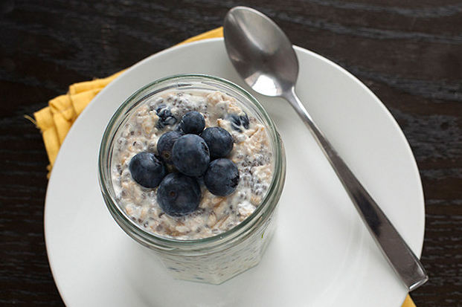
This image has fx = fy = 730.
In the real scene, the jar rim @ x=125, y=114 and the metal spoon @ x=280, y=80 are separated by 10cm, point to point.
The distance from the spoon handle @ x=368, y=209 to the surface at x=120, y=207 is 13cm.
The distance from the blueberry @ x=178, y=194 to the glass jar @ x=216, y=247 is 3cm.
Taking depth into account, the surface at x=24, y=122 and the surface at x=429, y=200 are 25cm apart.
